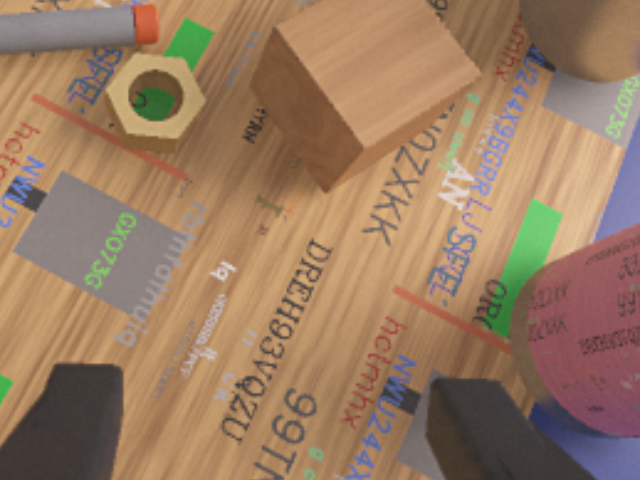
Would the nut seen at (164, 80) be more than 9.4 in from the camera in this shot? yes
What distance separates the nut seen at (164, 80) from the marker seen at (43, 30)? 1.9 in
Now find how far the spot at pixel (196, 25) is from the block seen at (359, 75). 3.3 in
How far does the marker seen at (43, 30) lie from the point of view of this shot? 12.7 in
How far is the spot at pixel (196, 25) from me, looking through this camera? 13.9 in
The block seen at (359, 75) is less than 5 in from camera, true? no
